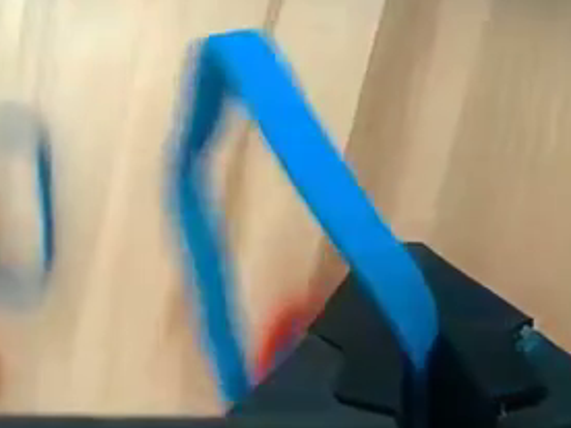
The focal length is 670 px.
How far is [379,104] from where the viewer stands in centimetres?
28.6

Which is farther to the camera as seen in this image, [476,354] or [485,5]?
[485,5]

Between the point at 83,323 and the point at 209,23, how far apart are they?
0.138 m

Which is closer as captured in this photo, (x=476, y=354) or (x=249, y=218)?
(x=476, y=354)

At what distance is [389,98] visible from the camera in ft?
0.939

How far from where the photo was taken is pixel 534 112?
292mm

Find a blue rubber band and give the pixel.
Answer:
(286, 182)

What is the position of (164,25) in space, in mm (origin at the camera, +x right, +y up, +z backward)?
(-49, 77, -274)

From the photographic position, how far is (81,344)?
0.297 meters

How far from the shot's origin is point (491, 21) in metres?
0.283

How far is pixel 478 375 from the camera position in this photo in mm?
65

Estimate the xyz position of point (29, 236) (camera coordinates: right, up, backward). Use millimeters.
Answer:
(-105, -9, -286)

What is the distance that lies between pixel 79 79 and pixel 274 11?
8.4cm

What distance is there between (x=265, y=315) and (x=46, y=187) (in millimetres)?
107

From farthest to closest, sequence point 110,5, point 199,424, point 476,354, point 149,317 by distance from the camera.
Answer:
point 149,317, point 110,5, point 476,354, point 199,424

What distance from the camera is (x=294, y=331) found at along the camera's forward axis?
0.303m

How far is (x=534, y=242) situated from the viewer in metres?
0.304

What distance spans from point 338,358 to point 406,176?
23.2cm
